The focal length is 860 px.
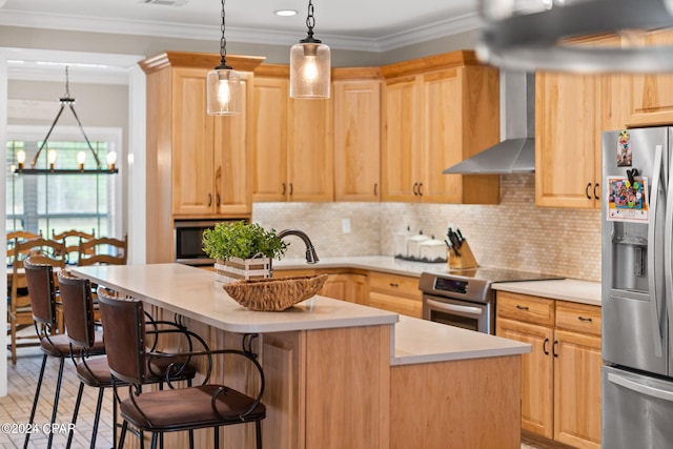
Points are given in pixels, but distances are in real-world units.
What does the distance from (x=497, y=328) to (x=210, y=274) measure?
1.76 metres

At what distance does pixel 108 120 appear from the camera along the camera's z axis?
933cm

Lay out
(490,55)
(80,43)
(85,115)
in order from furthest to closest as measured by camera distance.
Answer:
(85,115) > (80,43) > (490,55)

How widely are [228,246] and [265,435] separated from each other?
0.87 metres

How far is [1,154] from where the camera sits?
231 inches

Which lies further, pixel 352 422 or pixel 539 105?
pixel 539 105

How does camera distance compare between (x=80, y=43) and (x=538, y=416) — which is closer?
(x=538, y=416)

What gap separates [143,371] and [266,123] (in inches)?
154

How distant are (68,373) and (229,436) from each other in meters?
3.87

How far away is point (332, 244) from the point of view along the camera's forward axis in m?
7.02

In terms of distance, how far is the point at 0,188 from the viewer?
19.3ft

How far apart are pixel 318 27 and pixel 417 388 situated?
415cm

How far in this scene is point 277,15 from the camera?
596 cm

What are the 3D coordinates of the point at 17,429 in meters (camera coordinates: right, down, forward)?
(-1.90, 1.22, 5.11)

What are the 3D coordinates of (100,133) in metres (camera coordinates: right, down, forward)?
(-2.57, -1.00, 9.33)

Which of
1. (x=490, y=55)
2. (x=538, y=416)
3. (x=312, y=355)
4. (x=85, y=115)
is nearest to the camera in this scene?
(x=490, y=55)

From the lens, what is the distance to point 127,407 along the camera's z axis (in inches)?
113

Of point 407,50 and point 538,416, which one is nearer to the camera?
point 538,416

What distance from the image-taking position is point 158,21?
6203 millimetres

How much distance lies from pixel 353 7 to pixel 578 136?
1847 mm

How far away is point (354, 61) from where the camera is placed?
698 centimetres

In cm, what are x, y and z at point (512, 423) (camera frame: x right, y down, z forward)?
(63, 71, 307)

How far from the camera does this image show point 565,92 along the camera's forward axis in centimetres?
480
